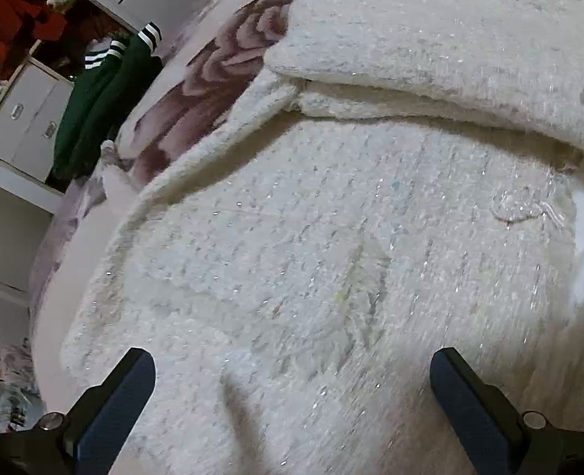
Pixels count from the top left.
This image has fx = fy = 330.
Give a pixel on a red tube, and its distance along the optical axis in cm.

I can't spot any red tube.

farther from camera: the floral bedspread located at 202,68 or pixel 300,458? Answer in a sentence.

That's the floral bedspread located at 202,68.

